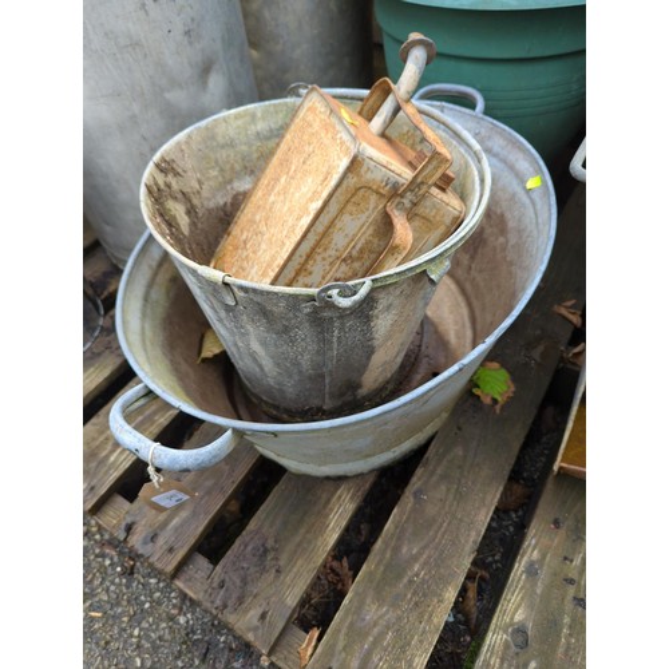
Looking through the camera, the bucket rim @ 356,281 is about 66 cm away.
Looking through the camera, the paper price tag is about 73 cm away.
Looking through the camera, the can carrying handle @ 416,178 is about 71 cm away.
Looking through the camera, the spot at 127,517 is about 96 cm away.
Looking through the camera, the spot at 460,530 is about 91 cm away.
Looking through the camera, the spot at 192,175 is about 88 cm away.
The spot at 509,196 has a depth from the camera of 94 cm.
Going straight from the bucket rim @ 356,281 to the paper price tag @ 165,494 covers 28 cm.
